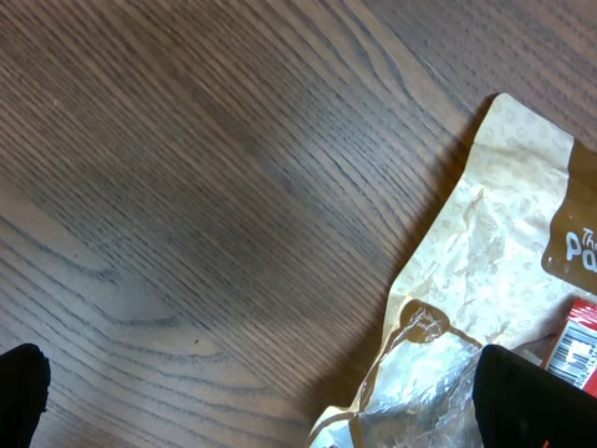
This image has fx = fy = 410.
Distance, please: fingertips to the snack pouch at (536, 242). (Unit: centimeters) 14.3 cm
